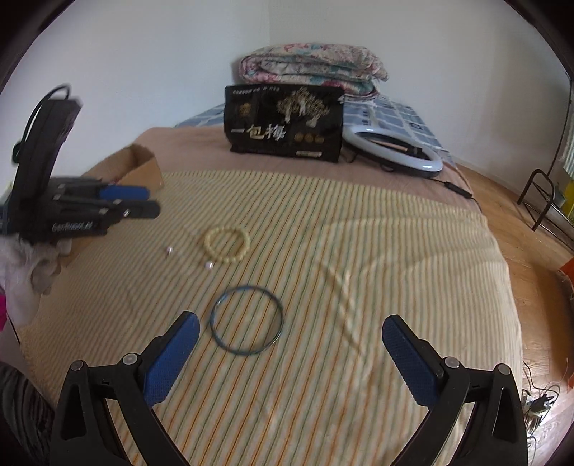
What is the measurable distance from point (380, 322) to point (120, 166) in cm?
56.8

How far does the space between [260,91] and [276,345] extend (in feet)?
1.361

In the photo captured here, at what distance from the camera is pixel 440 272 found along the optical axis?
0.729 ft

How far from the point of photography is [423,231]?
267 mm

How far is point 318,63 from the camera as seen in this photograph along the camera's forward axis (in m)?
0.786

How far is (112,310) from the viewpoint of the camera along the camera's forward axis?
19.2 centimetres

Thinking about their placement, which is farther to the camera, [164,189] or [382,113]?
[382,113]

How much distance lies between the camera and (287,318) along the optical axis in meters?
0.197

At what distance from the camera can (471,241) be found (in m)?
0.253

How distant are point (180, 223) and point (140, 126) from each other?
0.602m

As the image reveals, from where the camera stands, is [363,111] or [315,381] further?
[363,111]

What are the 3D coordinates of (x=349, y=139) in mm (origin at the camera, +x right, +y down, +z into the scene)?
(128, -228, 409)

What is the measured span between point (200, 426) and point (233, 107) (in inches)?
19.41

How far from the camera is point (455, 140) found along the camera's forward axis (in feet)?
3.732

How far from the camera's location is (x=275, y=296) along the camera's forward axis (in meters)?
0.210

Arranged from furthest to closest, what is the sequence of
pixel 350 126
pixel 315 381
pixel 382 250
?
pixel 350 126 > pixel 382 250 > pixel 315 381

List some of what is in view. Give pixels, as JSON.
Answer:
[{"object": "thin dark bangle", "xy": [246, 320]}]

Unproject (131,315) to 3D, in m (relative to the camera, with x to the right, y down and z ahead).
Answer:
(-0.172, 0.074, 0.190)
